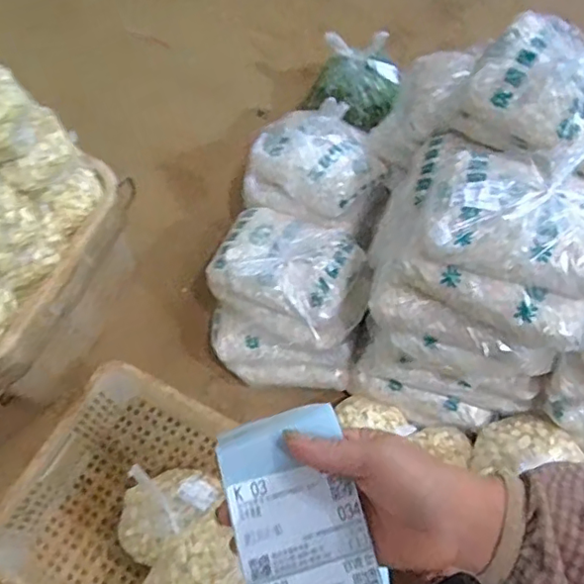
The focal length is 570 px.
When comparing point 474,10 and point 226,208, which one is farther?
point 474,10

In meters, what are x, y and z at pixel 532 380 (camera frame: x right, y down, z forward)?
(0.418, 0.154, 1.000)

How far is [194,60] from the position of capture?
166.4cm

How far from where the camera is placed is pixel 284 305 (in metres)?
1.07

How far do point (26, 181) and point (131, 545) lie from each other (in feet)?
2.22

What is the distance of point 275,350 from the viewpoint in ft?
3.75

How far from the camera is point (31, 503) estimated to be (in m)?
1.02

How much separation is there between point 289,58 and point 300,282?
102.8 centimetres

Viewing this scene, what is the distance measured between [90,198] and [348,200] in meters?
0.49

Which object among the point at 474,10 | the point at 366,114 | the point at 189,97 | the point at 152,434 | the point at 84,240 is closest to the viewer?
the point at 84,240

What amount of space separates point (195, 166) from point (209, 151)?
0.199 ft

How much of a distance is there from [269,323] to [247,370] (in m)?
0.14

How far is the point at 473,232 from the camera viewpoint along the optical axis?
0.80m

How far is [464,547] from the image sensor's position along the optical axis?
0.30 metres

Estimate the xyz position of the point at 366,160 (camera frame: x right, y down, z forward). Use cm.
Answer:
(15.6, -27.3, 119.7)

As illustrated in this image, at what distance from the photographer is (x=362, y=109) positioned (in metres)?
1.40

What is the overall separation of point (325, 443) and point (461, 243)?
0.56 meters

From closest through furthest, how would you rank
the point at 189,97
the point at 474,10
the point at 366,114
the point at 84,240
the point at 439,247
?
the point at 439,247 < the point at 84,240 < the point at 366,114 < the point at 189,97 < the point at 474,10

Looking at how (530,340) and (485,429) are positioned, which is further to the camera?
(485,429)

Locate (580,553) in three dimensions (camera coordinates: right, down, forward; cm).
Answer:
(14.7, 13.4, 29.3)

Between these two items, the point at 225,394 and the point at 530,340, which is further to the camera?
the point at 225,394

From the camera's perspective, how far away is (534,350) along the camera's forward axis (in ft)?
2.76

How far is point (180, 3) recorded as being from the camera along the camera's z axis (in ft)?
5.87
